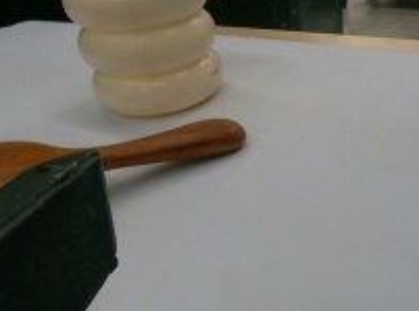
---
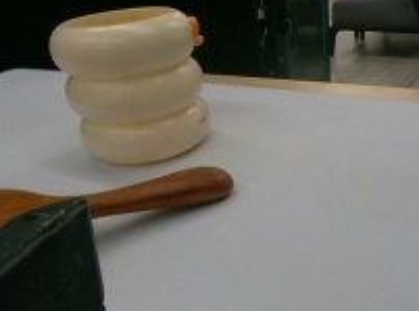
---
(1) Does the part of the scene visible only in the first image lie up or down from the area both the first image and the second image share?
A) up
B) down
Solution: B)
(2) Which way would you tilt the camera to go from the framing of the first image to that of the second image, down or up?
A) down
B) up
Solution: B)
